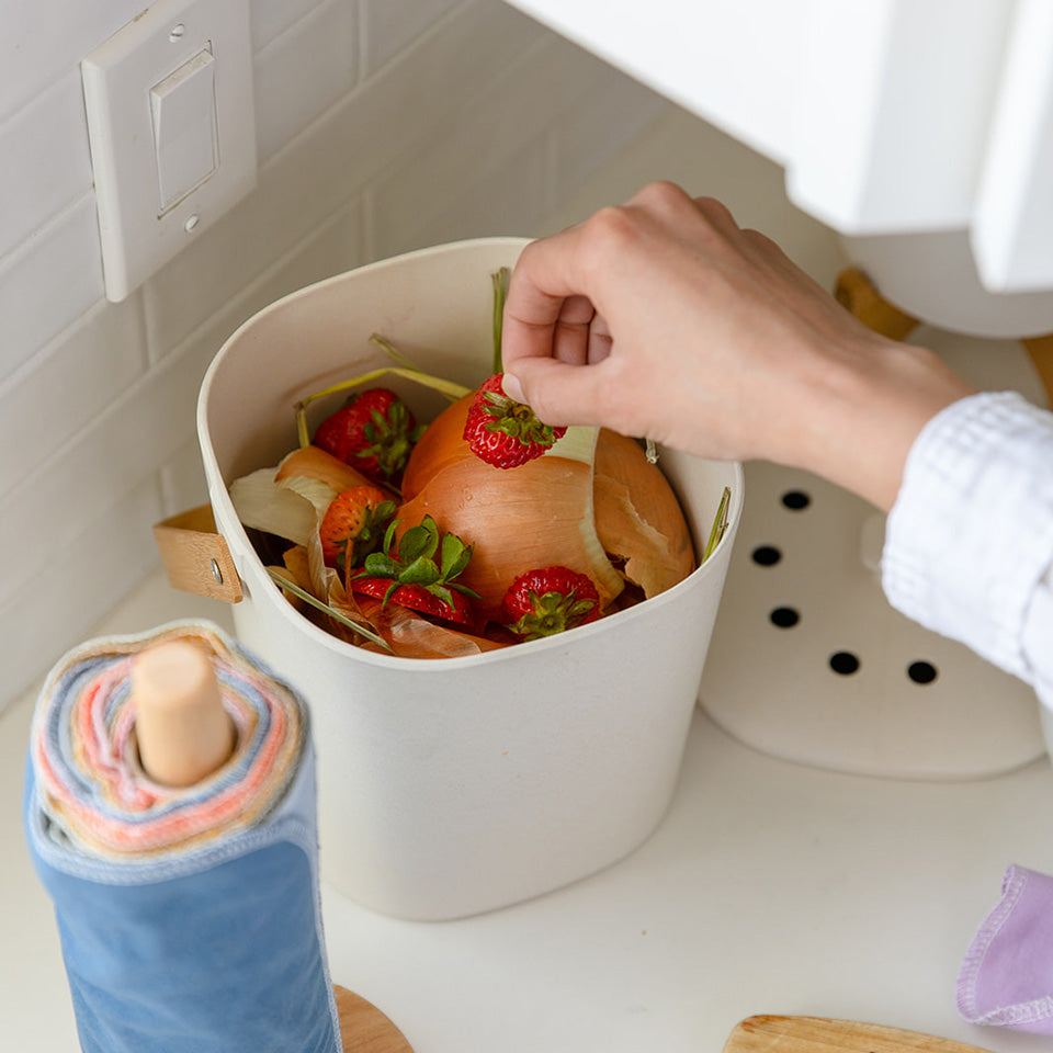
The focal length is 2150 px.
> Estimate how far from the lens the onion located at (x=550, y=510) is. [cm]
75.1 centimeters
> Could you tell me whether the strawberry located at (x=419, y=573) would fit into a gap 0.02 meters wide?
No
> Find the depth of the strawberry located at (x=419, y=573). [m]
0.741 meters
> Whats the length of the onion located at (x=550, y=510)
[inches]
4.1 inches
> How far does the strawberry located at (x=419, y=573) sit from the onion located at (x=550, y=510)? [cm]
5.1 centimeters
